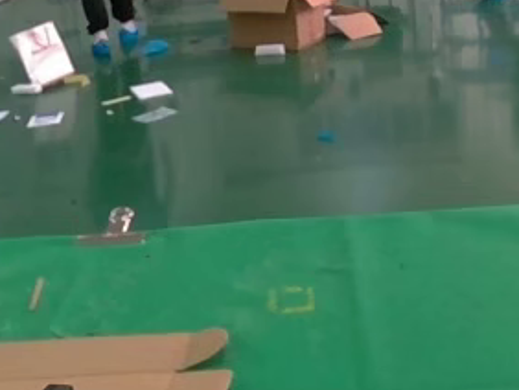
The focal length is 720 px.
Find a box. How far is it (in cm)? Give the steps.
Pixel: (267, 15)
Endpoints: (228, 19), (325, 13)
Size in the image = sqrt((325 - 228)^2 + (19 - 13)^2) = 97 px
Real size ≈ 60.9 cm
Distance from the camera = focal length * real size / size in the image = 720 * 60.9 / 97 = 452.0 cm
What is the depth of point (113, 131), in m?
3.482
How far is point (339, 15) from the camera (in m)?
4.841
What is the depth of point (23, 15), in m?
6.295
